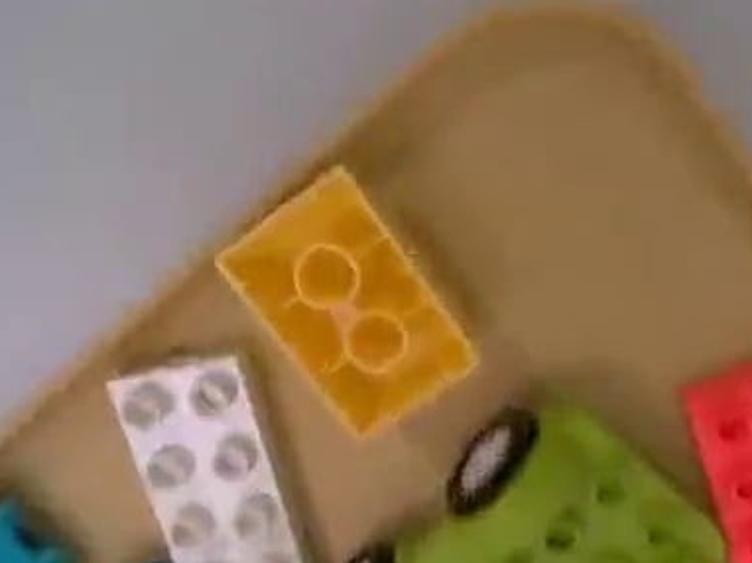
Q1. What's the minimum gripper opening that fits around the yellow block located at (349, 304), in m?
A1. 0.034 m

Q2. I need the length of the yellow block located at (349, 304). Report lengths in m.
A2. 0.050 m

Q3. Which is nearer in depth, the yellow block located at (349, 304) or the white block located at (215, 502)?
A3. the yellow block

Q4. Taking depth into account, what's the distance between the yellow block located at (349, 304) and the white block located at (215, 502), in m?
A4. 0.067 m

